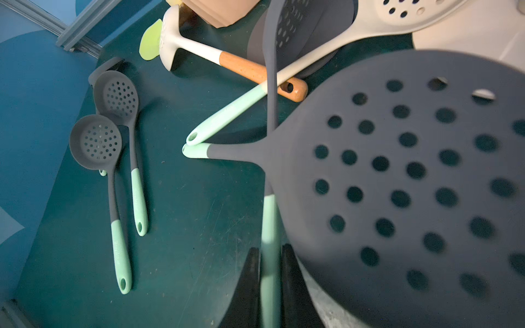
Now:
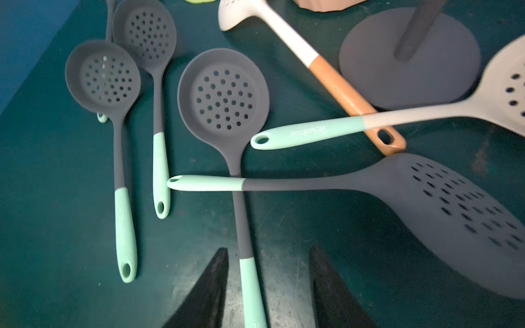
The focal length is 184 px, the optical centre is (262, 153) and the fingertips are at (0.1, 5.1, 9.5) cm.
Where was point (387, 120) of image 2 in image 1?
[286, 73]
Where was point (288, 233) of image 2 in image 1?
[227, 217]
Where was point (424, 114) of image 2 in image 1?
[315, 54]
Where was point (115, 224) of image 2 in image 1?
[113, 250]
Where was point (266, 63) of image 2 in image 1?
[213, 82]
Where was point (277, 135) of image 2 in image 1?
[202, 127]
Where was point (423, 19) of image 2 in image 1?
out of view
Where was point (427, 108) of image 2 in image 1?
[316, 49]
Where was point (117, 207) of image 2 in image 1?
[113, 236]
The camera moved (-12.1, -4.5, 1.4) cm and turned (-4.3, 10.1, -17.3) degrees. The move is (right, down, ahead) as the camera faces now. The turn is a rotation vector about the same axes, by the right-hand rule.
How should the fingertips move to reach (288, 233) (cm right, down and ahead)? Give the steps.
Match in image 1: (227, 217)
Lens distortion: small
Without the rotation = (227, 217) rotated by (4.3, -10.1, 17.3) degrees = (177, 187)
Disparity in x = 177 - 288 = -111 px
Pixels from centre = 177 - 262 = -85 px
Depth = (focal length * move right - pixels from centre * move ahead) / disparity = (184 * (-12.1) - (-85) * 1.4) / (-111) = (-2226.4 - (-119)) / (-111) = -2107.4 / (-111) = 19.0 cm
Right of the camera ≈ 2.6 cm
Down from the camera ≈ 7.7 cm
Offset = (right, down, depth) - fingertips = (2.6, 7.7, 19.0) - (0.1, 5.1, 9.5) = (2.5, 2.6, 9.5) cm
Would the fingertips close on that exact spot? no
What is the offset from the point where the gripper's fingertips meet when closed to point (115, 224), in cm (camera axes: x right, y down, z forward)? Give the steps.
Match in image 1: (113, 250)
Lens distortion: small
Without the rotation = (113, 250) rotated by (4.3, -10.1, 17.3) degrees = (30, 189)
Disparity in x = 30 - 115 = -85 px
Pixels from centre = 30 - 262 = -232 px
Depth = (focal length * move right - pixels from centre * move ahead) / disparity = (184 * (-12.1) - (-232) * 1.4) / (-85) = (-2226.4 - (-324.8)) / (-85) = -1901.6 / (-85) = 22.4 cm
Right of the camera ≈ -18.0 cm
Down from the camera ≈ 8.1 cm
Offset = (right, down, depth) - fingertips = (-18.0, 8.1, 22.4) - (0.1, 5.1, 9.5) = (-18.1, 3.0, 12.9) cm
Would the fingertips close on that exact spot? no
